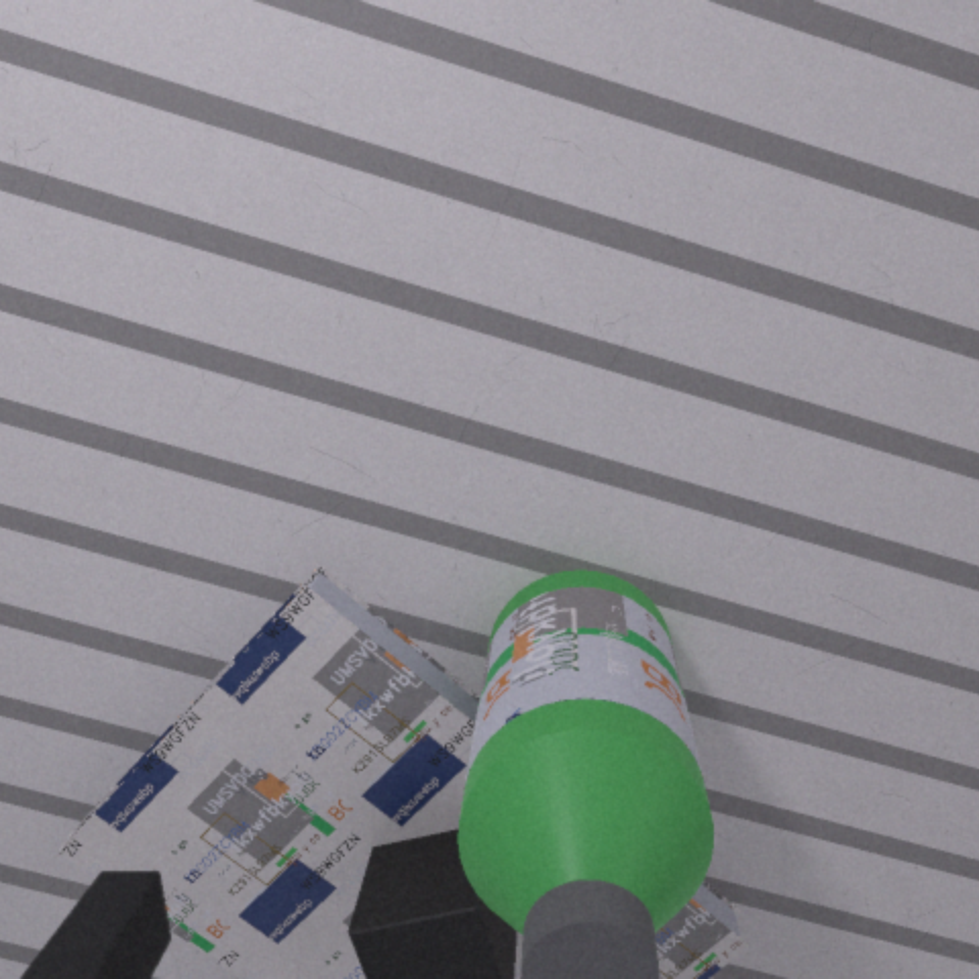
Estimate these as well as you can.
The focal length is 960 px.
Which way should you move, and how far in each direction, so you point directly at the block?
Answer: Slide 46 millimeters left and 140 millimeters down.
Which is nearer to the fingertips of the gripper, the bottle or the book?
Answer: Go with the bottle.
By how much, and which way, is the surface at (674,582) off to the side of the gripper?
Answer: 37 millimeters right, more or less.
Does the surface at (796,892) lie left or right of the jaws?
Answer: Should be right.
